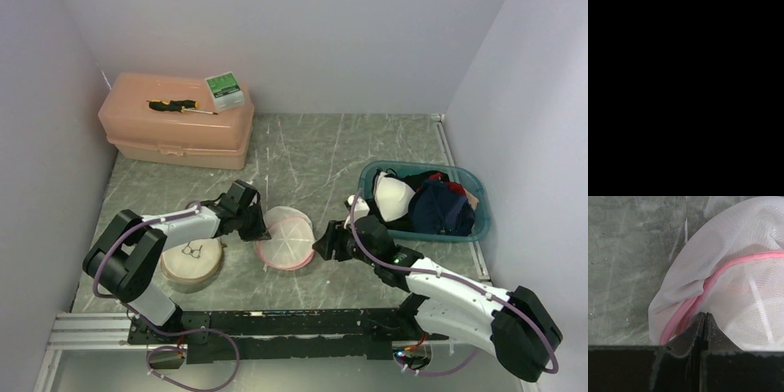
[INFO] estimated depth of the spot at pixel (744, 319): 13.6 cm.
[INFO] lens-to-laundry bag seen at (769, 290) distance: 12.8 cm.
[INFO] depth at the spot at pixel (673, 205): 11.3 cm.
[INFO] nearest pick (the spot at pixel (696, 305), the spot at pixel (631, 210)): The spot at pixel (631, 210).
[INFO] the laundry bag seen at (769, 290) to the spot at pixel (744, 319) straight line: 3.1 cm.
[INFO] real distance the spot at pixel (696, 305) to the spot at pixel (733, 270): 3.9 cm.
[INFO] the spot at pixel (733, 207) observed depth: 12.1 cm.
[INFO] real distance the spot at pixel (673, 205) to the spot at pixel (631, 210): 2.5 cm.
